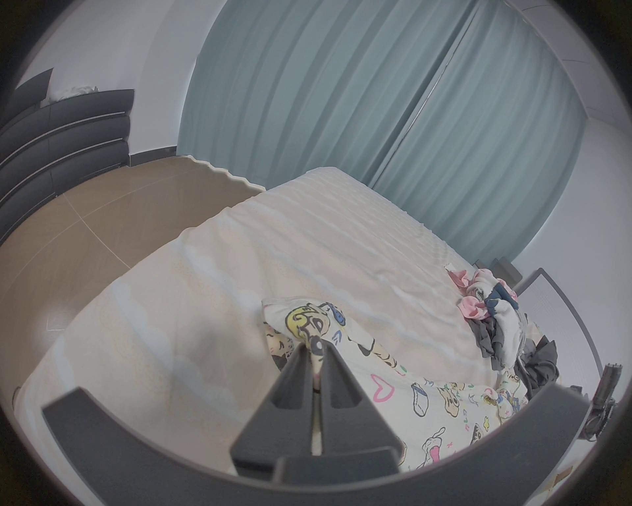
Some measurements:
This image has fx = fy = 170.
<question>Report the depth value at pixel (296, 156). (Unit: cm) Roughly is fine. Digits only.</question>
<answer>110</answer>
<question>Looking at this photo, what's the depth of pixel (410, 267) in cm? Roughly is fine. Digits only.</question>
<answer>35</answer>
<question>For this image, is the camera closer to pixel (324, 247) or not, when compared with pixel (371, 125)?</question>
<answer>Yes.</answer>
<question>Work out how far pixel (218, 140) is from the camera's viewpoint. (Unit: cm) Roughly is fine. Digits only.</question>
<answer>109</answer>
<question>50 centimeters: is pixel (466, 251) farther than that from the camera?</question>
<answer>Yes.</answer>
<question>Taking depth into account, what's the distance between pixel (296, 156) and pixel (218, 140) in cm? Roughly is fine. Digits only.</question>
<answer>67</answer>
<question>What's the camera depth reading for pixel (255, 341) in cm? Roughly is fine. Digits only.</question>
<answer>12</answer>
